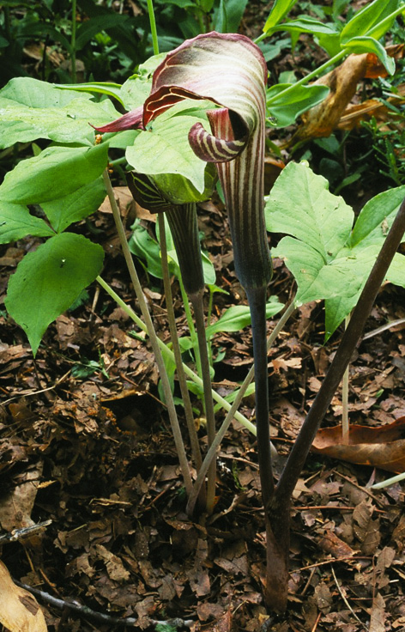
Estimate how far from the lens the green leaflet @ (51,282) is.
Answer: 0.45 m
Would you say the thin green stem @ (152,339) is behind the spot at pixel (51,340), depth-wise, from the camera's view?
Answer: no
How far away from the viewer does the spot at pixel (93,388) sit?
Answer: 0.62 m
Find out if the spot at pixel (166,476) is farther than 0.3 m from the camera
Answer: yes
Estimate depth: the spot at pixel (81,414).
Answer: 0.59 m
